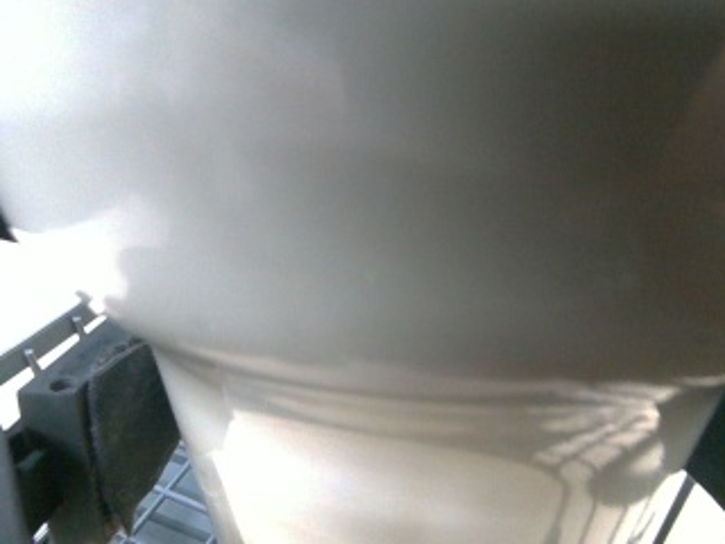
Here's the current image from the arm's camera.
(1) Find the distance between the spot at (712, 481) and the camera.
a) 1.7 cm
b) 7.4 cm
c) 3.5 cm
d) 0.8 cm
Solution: b) 7.4 cm
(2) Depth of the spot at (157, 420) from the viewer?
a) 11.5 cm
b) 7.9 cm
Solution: b) 7.9 cm
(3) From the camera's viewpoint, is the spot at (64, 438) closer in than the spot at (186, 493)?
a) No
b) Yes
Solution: b) Yes
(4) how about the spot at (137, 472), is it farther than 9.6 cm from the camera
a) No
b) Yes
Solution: a) No
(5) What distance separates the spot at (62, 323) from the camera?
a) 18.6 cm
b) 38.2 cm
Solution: a) 18.6 cm
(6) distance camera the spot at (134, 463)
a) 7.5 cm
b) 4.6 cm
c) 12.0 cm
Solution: a) 7.5 cm
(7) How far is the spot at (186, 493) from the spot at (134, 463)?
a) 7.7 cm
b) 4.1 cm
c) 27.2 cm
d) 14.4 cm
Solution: d) 14.4 cm
